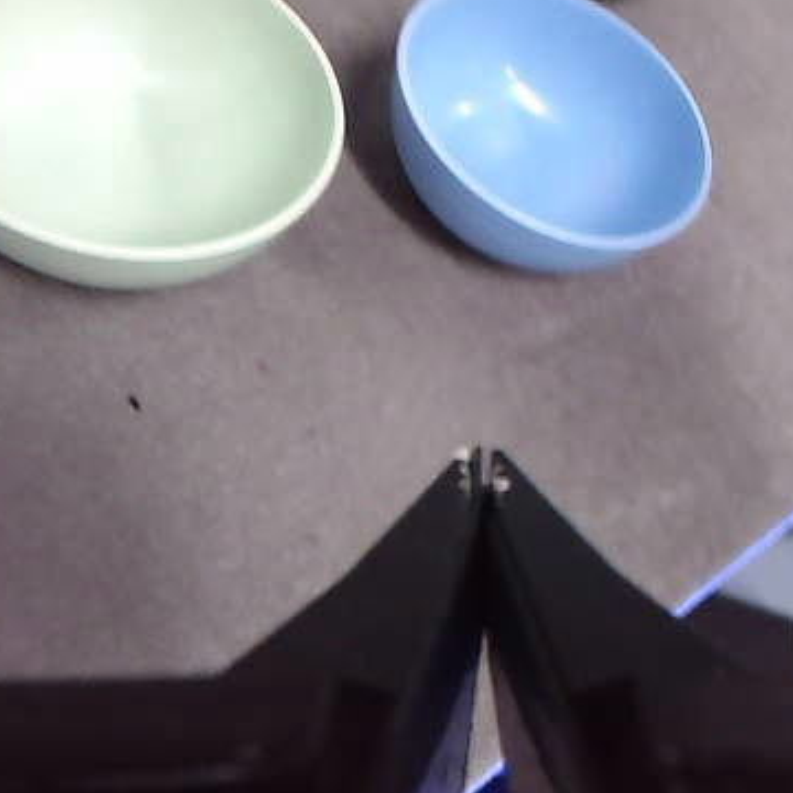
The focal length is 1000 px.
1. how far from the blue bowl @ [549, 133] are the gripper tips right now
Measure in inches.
~13.1 inches
